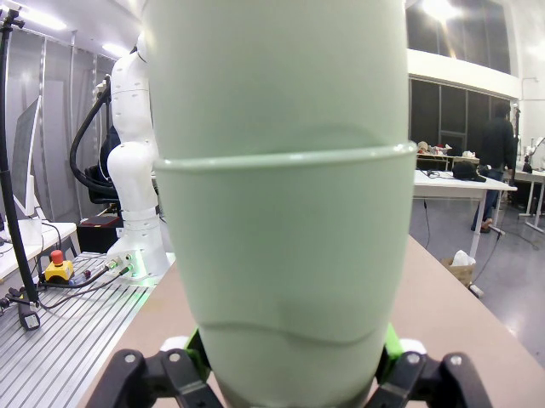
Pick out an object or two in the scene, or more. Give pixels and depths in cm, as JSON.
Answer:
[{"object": "mint-green cups", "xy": [282, 255], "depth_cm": 6.7}]

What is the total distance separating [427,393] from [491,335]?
420 millimetres

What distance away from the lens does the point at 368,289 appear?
7.4cm

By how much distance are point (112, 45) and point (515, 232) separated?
255.27 inches

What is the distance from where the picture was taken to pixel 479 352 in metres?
0.33

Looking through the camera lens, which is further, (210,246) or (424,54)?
(424,54)

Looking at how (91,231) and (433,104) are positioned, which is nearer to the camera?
(91,231)

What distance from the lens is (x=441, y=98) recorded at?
5.59 meters

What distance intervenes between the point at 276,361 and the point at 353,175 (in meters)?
0.06

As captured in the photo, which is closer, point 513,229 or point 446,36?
point 513,229

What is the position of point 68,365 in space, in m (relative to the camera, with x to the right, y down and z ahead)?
(-0.414, 0.308, 0.464)

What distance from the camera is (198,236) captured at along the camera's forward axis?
0.07 meters

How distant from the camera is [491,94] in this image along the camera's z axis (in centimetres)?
520.5

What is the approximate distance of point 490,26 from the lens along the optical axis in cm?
425.7

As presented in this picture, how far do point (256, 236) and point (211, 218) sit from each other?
0.43 inches

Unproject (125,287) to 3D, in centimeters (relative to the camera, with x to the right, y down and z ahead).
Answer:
(-42.2, 21.4, 78.8)

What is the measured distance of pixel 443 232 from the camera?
337.8cm

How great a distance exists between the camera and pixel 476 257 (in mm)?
2667
